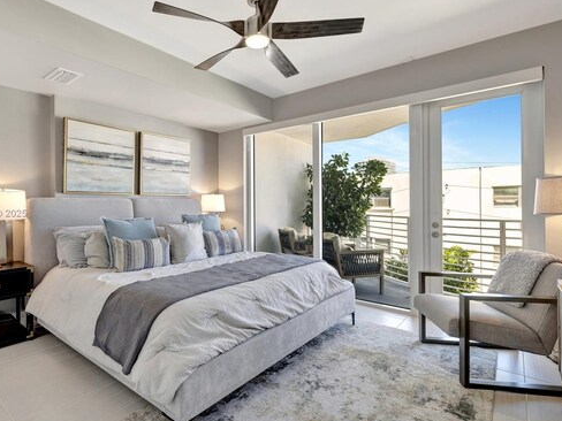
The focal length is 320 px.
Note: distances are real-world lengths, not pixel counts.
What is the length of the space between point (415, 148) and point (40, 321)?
4.10 m

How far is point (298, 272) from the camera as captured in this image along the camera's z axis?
9.24 ft

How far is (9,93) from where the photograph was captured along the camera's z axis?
2.97 meters

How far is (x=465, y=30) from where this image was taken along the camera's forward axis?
3.05 metres

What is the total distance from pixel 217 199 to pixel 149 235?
69.2 inches

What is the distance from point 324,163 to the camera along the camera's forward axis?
4.39 metres

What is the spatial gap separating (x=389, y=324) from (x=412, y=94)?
7.94ft

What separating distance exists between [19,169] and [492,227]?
4.80m

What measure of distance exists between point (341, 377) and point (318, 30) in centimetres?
240

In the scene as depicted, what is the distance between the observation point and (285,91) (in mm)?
4399

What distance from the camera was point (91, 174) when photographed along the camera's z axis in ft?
11.5

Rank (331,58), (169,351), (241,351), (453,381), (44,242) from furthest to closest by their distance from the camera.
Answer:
(331,58) > (44,242) > (453,381) > (241,351) > (169,351)

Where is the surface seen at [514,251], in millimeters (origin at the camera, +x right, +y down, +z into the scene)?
(1971, 352, 2967)

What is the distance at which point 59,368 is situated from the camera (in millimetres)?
2252

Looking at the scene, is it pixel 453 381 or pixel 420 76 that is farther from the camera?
pixel 420 76

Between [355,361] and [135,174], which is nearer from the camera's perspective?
[355,361]

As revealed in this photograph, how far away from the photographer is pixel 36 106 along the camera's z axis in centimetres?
317

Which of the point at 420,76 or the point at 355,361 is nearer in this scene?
the point at 355,361

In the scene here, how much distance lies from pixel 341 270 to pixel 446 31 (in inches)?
106

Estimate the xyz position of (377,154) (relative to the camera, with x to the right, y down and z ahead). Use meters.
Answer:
(1.14, -0.67, 4.03)

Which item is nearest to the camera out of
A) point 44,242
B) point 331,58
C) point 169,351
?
point 169,351

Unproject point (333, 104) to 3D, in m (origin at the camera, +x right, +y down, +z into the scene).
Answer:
(0.64, -1.34, 4.15)

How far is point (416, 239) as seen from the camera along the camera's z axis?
369 cm
